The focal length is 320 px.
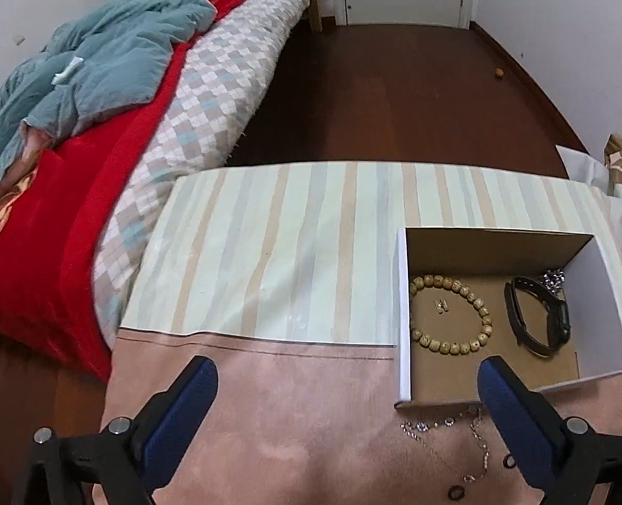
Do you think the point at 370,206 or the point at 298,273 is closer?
the point at 298,273

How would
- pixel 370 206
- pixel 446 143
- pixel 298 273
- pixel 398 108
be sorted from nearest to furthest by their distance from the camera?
1. pixel 298 273
2. pixel 370 206
3. pixel 446 143
4. pixel 398 108

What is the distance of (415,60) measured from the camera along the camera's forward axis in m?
1.377

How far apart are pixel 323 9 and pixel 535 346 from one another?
2294 millimetres

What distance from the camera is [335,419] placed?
0.221 meters

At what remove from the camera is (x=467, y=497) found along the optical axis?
16.7 cm

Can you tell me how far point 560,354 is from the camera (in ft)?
0.677

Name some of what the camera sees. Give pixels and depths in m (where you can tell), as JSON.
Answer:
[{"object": "bed", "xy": [199, 122], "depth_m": 0.450}, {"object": "silver chain", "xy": [553, 279]}, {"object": "white cardboard box", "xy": [403, 308], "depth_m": 0.187}, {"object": "black wristband", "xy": [558, 323], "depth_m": 0.197}, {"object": "small gold letter charm", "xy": [443, 305], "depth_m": 0.251}, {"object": "wooden bead bracelet", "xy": [450, 348]}]

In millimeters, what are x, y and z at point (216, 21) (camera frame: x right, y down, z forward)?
(-302, -686, 731)

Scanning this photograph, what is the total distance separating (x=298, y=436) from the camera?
21.8cm

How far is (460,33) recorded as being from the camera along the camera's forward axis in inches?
62.89

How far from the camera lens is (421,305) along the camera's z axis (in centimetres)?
25.6

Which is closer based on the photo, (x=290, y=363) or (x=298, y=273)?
(x=290, y=363)

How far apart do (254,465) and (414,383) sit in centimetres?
14.6

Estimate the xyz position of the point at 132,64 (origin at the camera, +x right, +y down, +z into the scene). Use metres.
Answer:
(-0.346, -0.351, 0.449)

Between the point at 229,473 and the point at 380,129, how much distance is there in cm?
112.3

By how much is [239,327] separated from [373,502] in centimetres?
18.5

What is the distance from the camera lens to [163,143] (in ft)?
1.345
